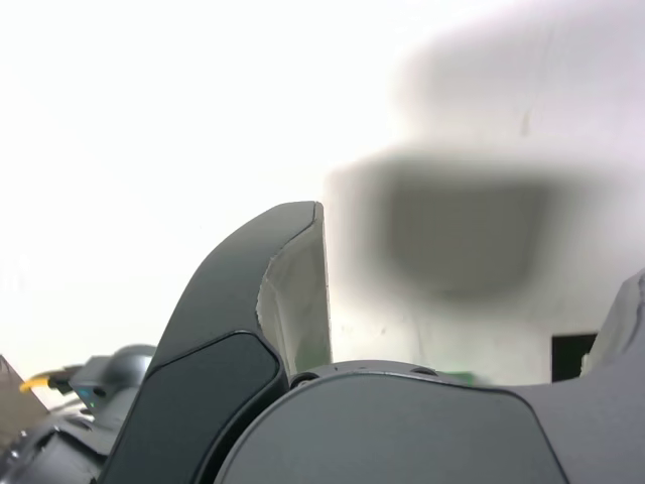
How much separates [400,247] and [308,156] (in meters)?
0.075

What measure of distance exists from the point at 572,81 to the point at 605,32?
0.78 inches

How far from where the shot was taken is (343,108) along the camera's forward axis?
19.8 cm

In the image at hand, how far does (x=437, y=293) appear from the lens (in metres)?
0.243

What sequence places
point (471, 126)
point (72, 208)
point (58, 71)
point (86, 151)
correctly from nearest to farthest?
point (471, 126), point (58, 71), point (86, 151), point (72, 208)

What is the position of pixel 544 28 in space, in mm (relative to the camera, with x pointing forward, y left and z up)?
(165, -96, 91)

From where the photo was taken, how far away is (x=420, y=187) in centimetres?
21.1

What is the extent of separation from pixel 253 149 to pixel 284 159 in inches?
0.72

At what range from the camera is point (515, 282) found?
0.228m

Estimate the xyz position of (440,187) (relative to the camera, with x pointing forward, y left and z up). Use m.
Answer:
(0.209, -0.065, 0.029)

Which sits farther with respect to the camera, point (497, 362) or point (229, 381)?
point (497, 362)

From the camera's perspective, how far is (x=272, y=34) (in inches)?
7.37

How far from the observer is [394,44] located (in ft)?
0.588

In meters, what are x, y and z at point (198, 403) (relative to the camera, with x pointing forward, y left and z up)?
(0.063, 0.019, -0.026)

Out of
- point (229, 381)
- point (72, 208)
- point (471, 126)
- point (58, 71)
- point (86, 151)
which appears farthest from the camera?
point (72, 208)

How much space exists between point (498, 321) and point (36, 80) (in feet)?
1.014

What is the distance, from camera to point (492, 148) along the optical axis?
7.63 inches

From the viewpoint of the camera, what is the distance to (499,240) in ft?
0.713

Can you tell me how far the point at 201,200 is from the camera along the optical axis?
242 mm

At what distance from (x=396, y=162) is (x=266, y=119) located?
0.073 meters

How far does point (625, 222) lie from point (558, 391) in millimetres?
190

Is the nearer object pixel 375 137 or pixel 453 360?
pixel 375 137

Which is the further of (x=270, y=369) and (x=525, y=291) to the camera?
(x=525, y=291)
